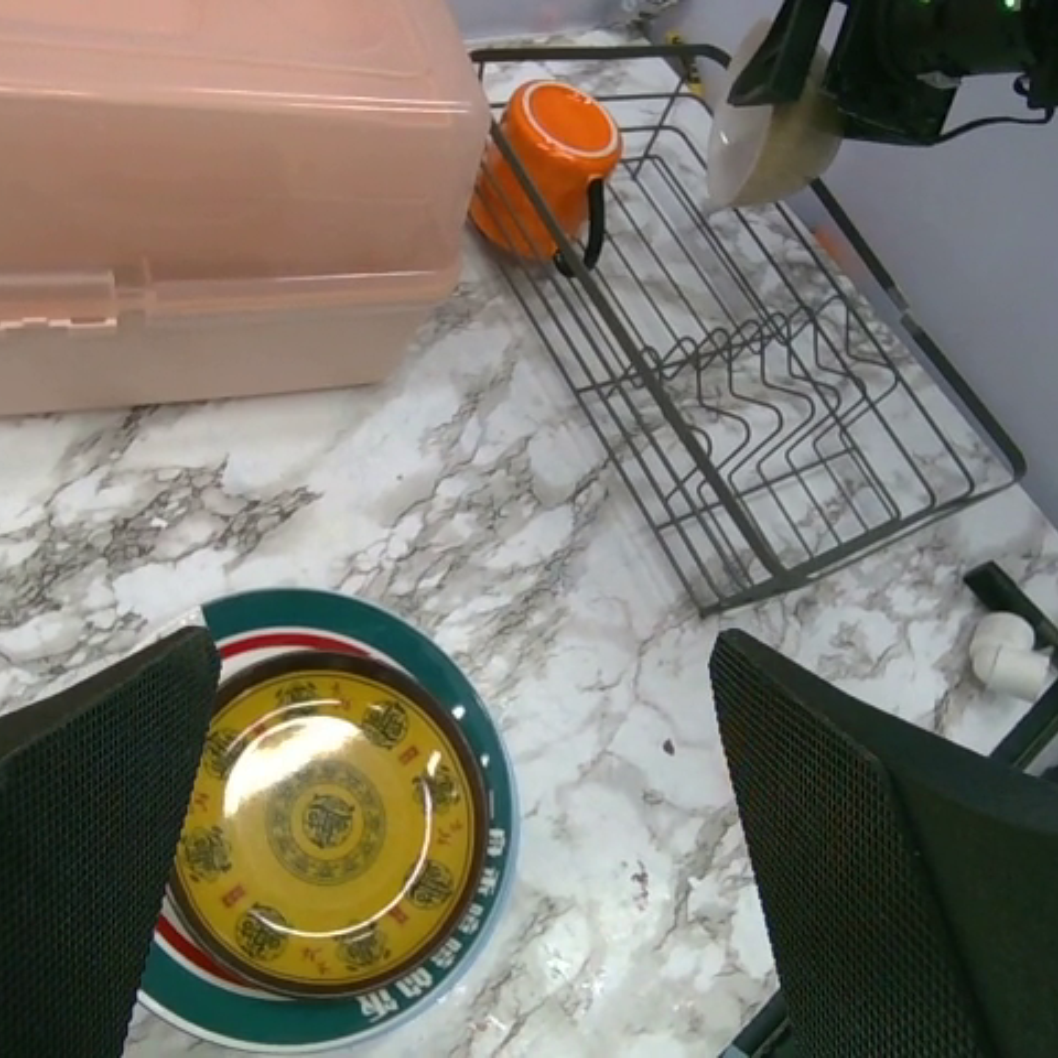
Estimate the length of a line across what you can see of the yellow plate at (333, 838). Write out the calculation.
Real size ≈ 14.9 cm
Edges: (293, 996), (380, 663)
Apparent size = sqrt((380 - 293)^2 + (996 - 663)^2) = 344 px
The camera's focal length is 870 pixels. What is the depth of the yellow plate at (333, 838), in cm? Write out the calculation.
Distance = focal length * real size / apparent size = 870 * 14.9 / 344 = 37.7 cm
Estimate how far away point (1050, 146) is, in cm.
64.6
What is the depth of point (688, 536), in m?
0.59
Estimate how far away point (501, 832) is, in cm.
41.1
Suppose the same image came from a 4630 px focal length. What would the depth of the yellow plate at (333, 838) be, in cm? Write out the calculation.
Distance = focal length * real size / apparent size = 4630 * 14.9 / 344 = 200.5 cm
